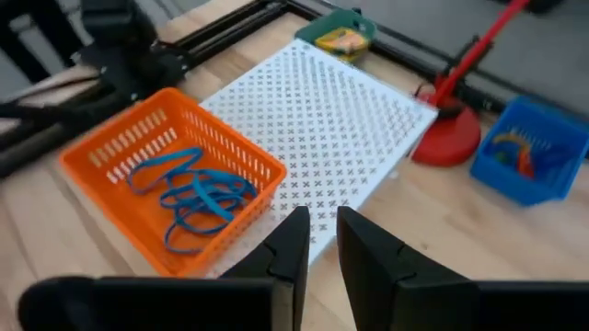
Question: What about the orange bin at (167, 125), within 200mm of the jaw tips? Yes or no?
Answer: no

